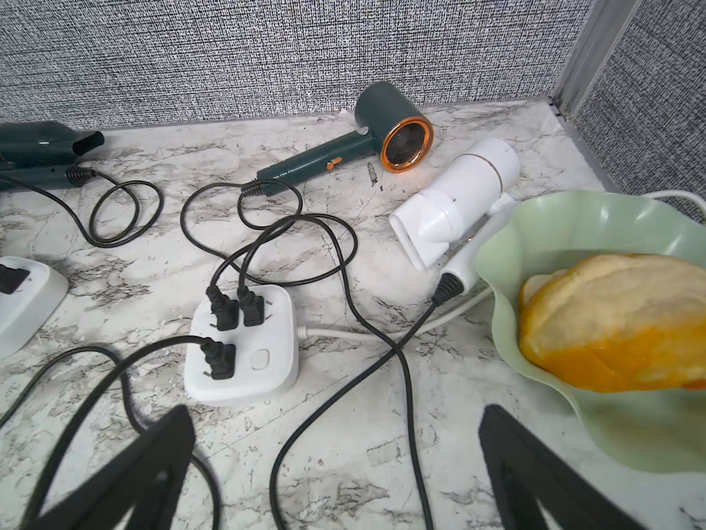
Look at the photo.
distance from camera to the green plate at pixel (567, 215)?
Approx. 12.1 inches.
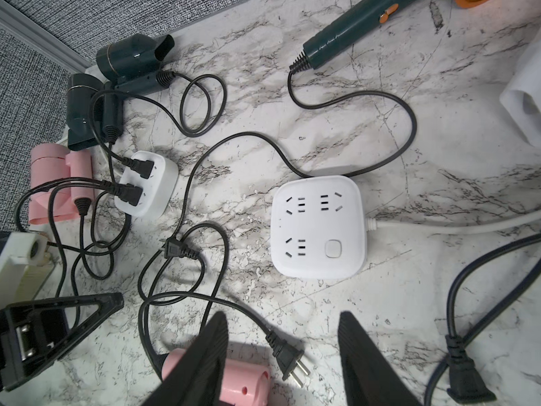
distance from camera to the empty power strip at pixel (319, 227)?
Approx. 9.2 inches.
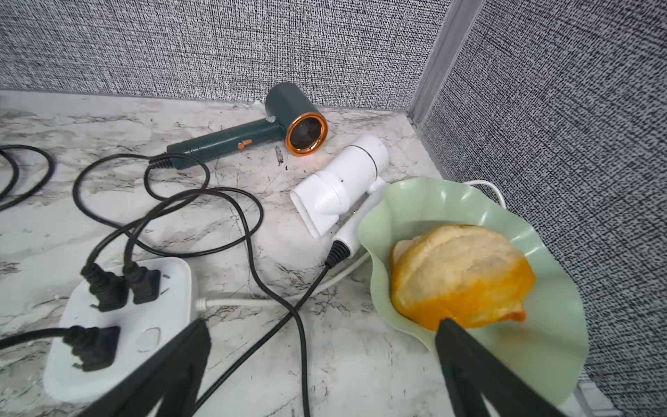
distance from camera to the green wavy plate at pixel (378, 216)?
Approx. 10.9 inches.
